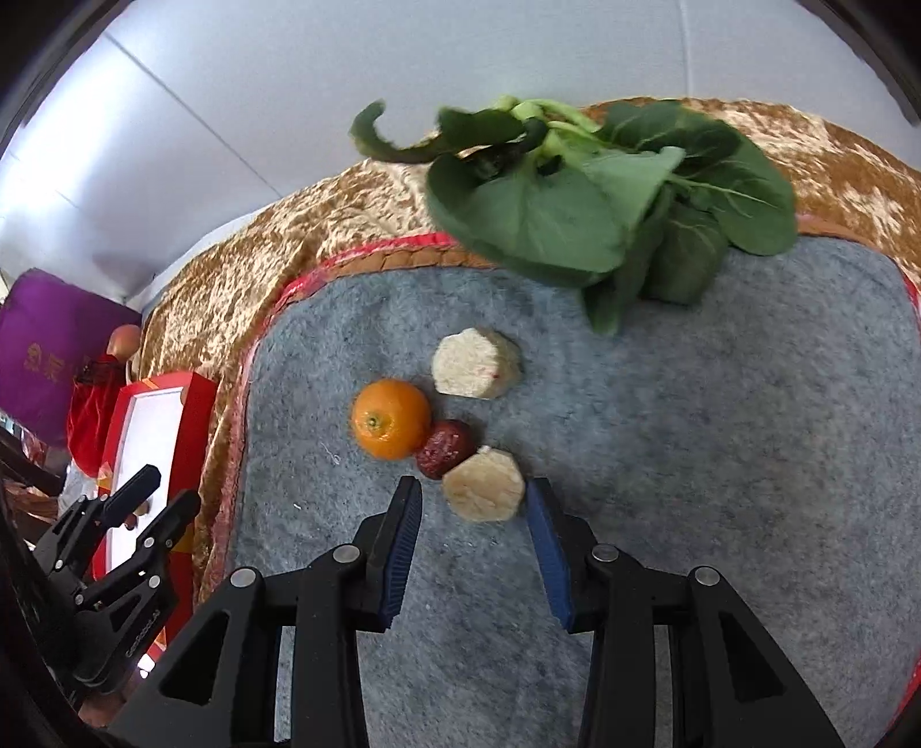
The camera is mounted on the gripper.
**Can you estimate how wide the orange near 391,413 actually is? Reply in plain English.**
Something like 3.4 centimeters.

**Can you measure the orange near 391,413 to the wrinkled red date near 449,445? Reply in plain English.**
2.6 centimeters or so.

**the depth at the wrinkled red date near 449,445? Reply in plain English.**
The depth is 13.7 centimeters.

